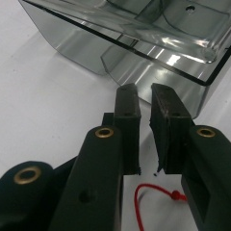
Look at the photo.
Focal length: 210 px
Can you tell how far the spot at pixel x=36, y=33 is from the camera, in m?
The camera is 0.178 meters from the spot at pixel x=36, y=33.

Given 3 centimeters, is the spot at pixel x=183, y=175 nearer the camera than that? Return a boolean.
False

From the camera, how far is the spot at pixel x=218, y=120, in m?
0.115 meters.

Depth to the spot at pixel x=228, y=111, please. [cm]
About 11.6 centimeters.

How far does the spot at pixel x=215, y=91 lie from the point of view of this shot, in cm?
Depth: 12.3 centimeters.

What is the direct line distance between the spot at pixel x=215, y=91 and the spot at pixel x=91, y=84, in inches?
Roughly 3.1 inches.

